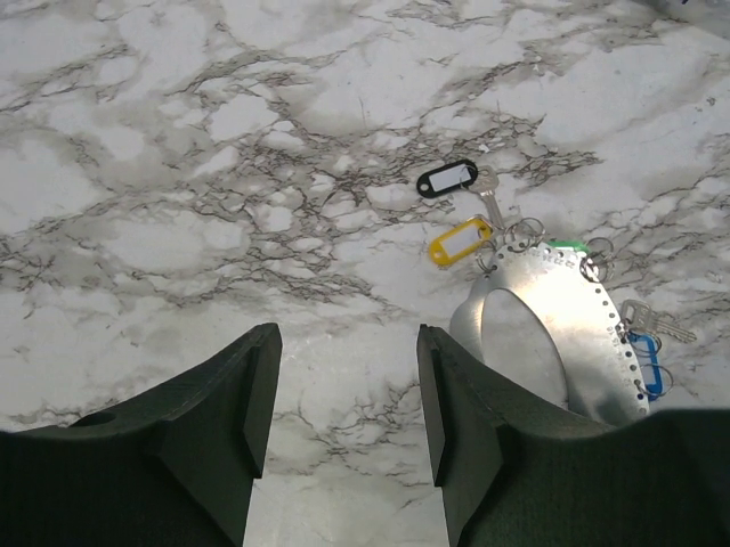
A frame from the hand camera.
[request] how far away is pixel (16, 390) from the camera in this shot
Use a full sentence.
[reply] The depth of pixel (16, 390) is 33 cm.
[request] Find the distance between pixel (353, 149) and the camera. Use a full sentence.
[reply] Pixel (353, 149) lies at roughly 36 cm from the camera.
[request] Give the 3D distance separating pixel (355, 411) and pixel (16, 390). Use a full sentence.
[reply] The Euclidean distance from pixel (355, 411) to pixel (16, 390) measures 26 cm.
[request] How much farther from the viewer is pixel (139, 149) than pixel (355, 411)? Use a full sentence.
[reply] The additional distance from the camera to pixel (139, 149), beyond pixel (355, 411), is 6 cm.
